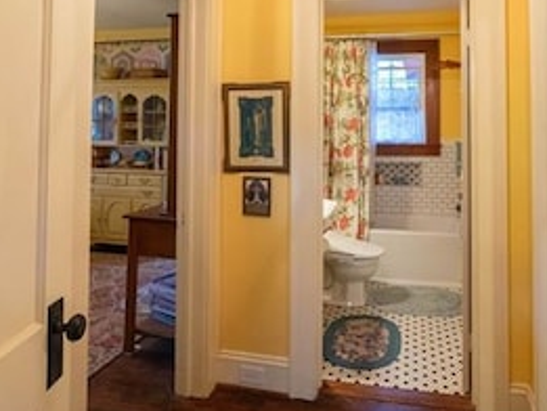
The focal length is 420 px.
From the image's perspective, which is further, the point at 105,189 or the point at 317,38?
the point at 105,189

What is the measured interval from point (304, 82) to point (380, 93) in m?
2.20

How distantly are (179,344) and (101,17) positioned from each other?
3.29 m

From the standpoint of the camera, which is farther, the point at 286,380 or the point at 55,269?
the point at 286,380

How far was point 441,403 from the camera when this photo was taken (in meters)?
2.08

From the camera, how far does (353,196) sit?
3.73 m

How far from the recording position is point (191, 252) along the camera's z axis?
214 cm

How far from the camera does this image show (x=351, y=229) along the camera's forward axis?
3701 mm

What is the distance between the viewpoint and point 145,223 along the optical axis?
2.56 metres

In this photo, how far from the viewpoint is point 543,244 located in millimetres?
1485

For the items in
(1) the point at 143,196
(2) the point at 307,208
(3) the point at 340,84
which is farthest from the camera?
(1) the point at 143,196

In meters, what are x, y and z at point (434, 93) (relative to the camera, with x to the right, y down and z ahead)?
(1.53, -1.07, 3.63)

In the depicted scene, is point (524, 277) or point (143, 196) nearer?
point (524, 277)

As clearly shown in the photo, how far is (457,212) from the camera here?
3.73 metres

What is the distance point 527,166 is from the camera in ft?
5.32

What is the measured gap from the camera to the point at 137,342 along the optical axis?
9.52 feet

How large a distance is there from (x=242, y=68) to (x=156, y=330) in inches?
60.6

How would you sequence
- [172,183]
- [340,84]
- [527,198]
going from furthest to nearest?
[340,84], [172,183], [527,198]

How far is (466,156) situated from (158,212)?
70.4 inches

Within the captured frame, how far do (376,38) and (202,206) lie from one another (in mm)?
2505

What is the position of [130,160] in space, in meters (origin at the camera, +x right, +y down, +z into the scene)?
(-1.44, -0.57, 4.70)

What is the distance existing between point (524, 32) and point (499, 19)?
0.11 metres

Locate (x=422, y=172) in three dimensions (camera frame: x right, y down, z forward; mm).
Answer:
(1447, -348, 3866)
